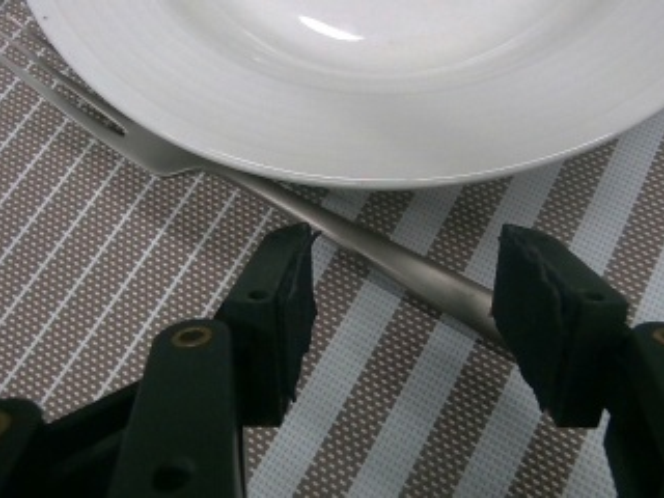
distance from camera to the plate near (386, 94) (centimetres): 11.2
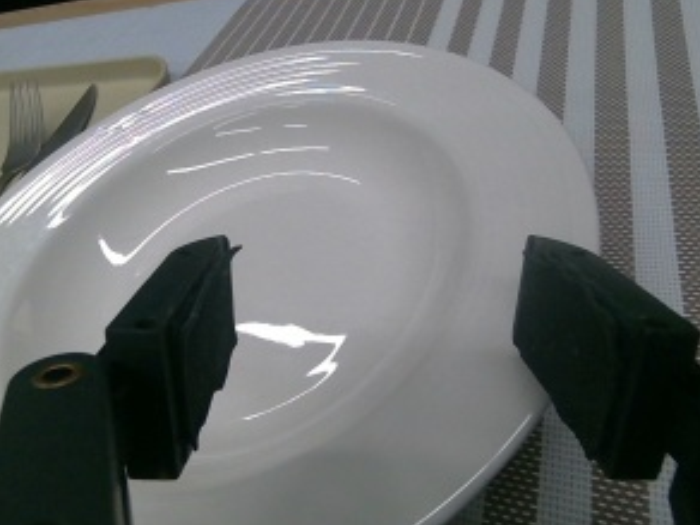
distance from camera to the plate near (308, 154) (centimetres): 20.8
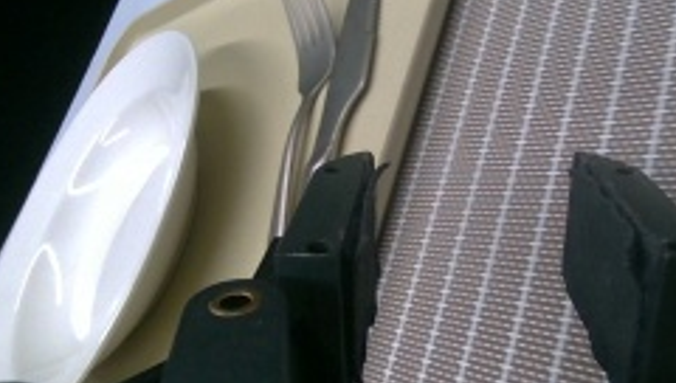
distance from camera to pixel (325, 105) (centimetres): 23.5
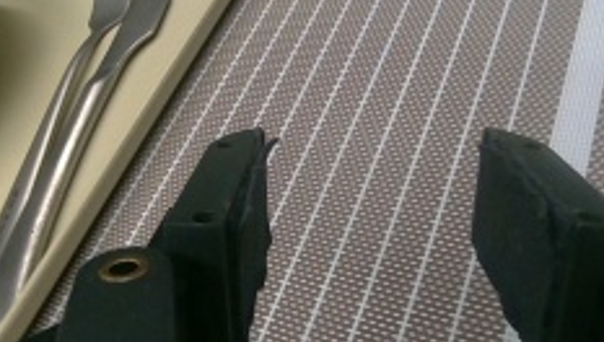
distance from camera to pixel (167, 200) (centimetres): 20.1
